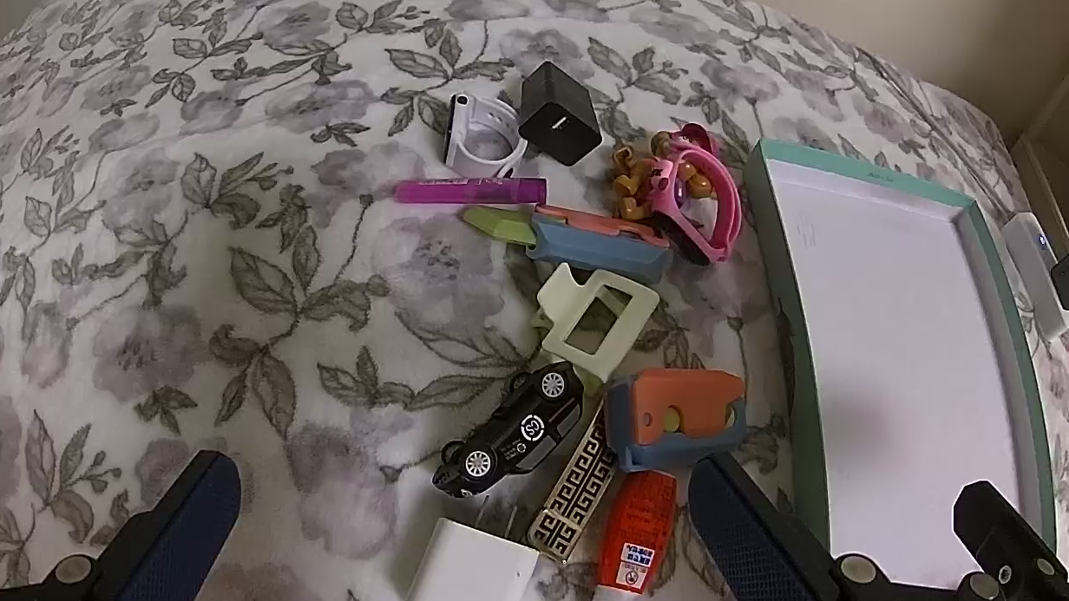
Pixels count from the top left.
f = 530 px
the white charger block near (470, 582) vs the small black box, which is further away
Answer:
the small black box
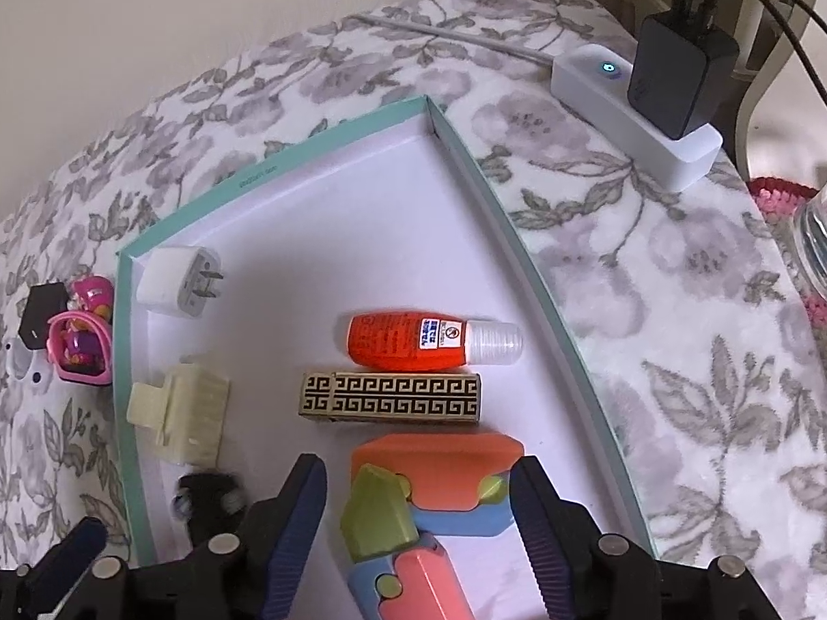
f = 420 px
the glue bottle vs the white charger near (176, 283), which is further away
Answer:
the white charger
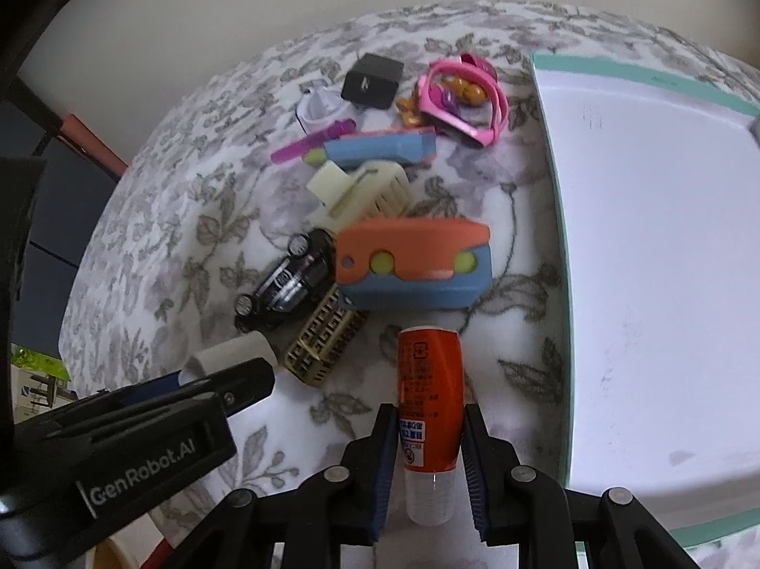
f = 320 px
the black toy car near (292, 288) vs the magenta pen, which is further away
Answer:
the magenta pen
